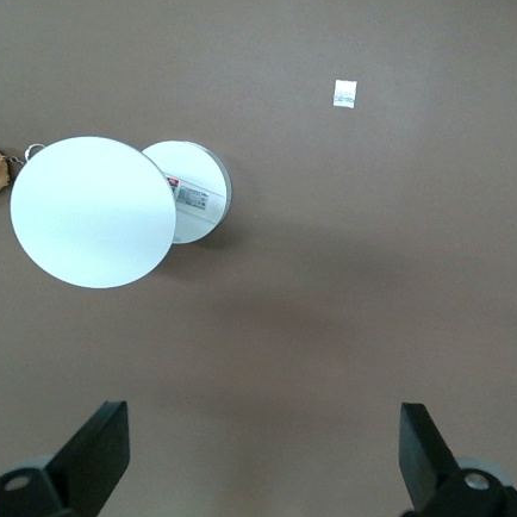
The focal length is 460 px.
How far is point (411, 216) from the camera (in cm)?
55.8
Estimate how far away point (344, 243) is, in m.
0.56
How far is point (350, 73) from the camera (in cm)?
52.6
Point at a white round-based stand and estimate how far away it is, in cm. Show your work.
Position in the image: (197, 174)
Opposite edges: (178, 141), (209, 231)
Apparent size = √((209 - 178)² + (231 - 141)²) = 95 px
Physical size ≈ 10.7 cm
Distance = focal length · physical size / apparent size = 460 · 10.7 / 95 = 51.8 cm
